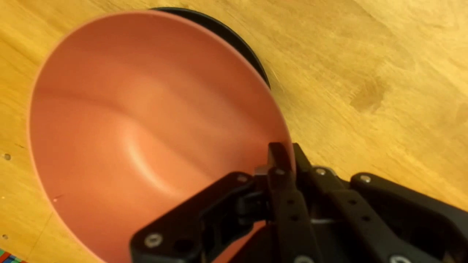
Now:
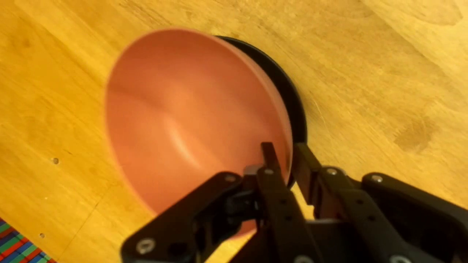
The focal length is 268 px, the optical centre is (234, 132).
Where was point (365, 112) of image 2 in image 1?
[321, 77]
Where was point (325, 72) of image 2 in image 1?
[280, 39]
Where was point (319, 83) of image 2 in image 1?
[274, 50]
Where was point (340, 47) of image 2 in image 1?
[292, 12]
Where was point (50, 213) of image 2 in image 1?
[10, 212]
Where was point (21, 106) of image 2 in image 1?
out of view
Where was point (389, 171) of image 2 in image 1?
[348, 133]
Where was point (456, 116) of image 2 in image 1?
[404, 74]
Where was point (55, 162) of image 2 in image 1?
[7, 158]
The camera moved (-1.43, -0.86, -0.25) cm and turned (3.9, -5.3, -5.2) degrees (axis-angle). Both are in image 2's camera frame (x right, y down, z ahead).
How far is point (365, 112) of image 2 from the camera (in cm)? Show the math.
Same point in image 1: (321, 77)
Lens distortion: small
With the camera's turn undone = (321, 77) rotated by (-3.9, 5.3, 5.2) degrees = (352, 104)
Shift in x = 352 - 365 = -13 px
Pixels from centre = 352 - 234 = 118 px
Depth = (focal length · move right - pixels from centre · move ahead) / shift = (268 · (-1.43) - 118 · (-0.25)) / (-13) = (-383.24 - (-29.5)) / (-13) = -353.74 / (-13) = 27.2 cm
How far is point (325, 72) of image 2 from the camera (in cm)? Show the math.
Same point in image 1: (280, 39)
Lens distortion: small
With the camera's turn undone = (280, 39) rotated by (-3.9, 5.3, 5.2) degrees = (312, 63)
Shift in x = 312 - 325 = -13 px
Pixels from centre = 312 - 234 = 78 px
Depth = (focal length · move right - pixels from centre · move ahead) / shift = (268 · (-1.43) - 78 · (-0.25)) / (-13) = (-383.24 - (-19.5)) / (-13) = -363.74 / (-13) = 28.0 cm
